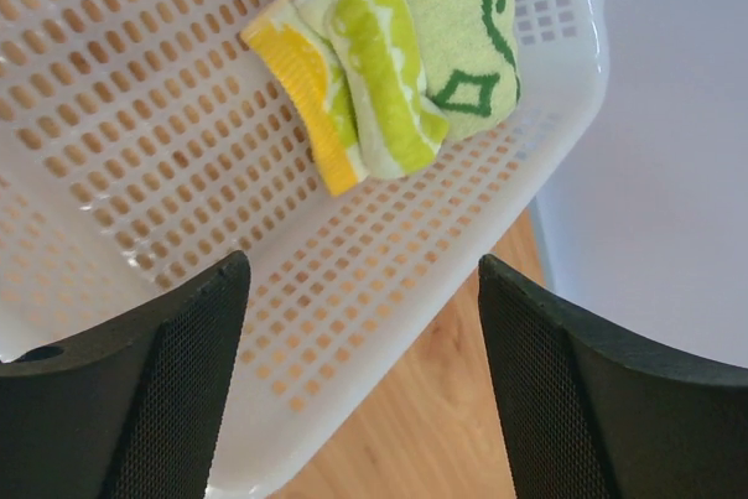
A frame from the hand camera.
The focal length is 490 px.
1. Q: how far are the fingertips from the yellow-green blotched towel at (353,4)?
About 148mm from the yellow-green blotched towel at (353,4).
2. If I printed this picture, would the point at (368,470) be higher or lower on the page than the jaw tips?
The point at (368,470) is lower in the picture.
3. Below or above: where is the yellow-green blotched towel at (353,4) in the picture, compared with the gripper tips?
The yellow-green blotched towel at (353,4) appears above the gripper tips in the picture.
